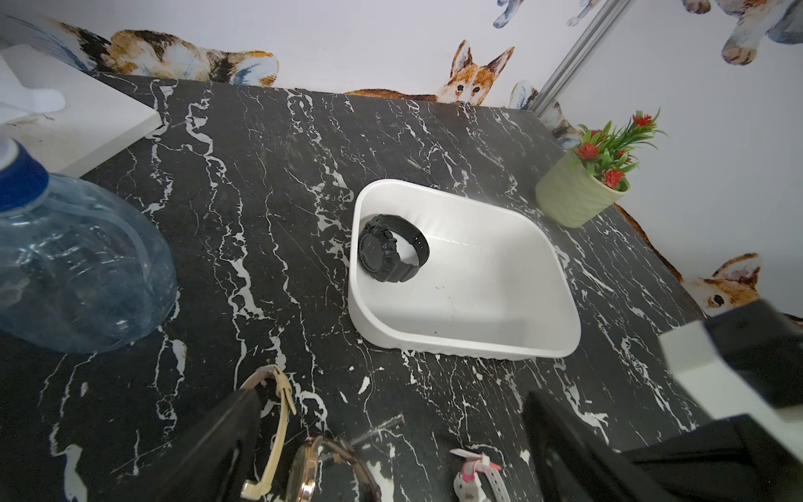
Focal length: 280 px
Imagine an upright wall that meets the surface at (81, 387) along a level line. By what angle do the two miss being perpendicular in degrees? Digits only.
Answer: 0
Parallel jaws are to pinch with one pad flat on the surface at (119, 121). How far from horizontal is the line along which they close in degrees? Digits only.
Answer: 87
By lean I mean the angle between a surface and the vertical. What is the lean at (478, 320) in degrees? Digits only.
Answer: 88
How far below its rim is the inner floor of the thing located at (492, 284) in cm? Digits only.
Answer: 6.3
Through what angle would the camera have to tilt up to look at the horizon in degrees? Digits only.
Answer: 51
